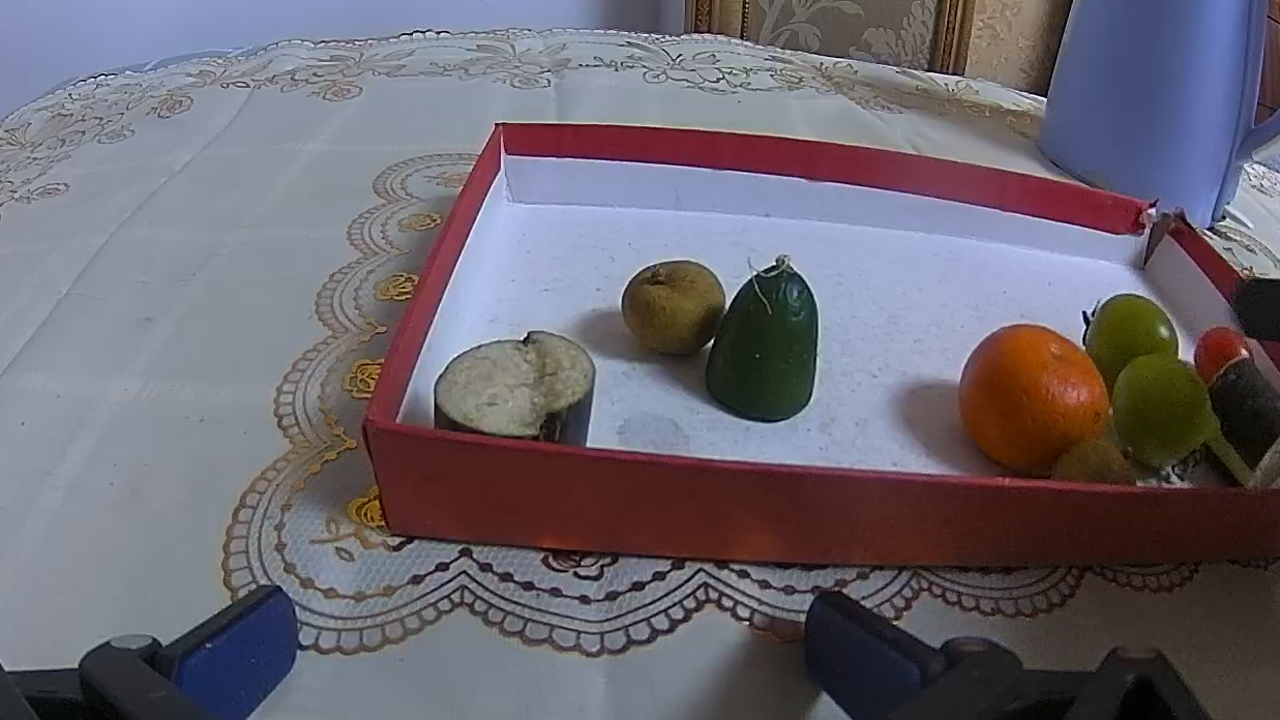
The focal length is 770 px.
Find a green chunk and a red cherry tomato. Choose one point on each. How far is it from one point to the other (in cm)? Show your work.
Green chunk: at (760, 367), depth ≈ 19.0 cm
Red cherry tomato: at (1214, 343), depth ≈ 19.4 cm
Difference across the image ≈ 17.8 cm
Depth difference = 19.4 − 19.0 = 0.4 cm
Straight-line distance = √(difference across the image² + depth difference²) = √(17.8² + 0.4²) = 17.8 cm
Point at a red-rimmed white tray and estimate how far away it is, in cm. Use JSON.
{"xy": [921, 255], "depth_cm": 27.4}
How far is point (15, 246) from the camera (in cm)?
29.5
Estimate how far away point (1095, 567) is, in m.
0.158
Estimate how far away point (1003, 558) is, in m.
0.154
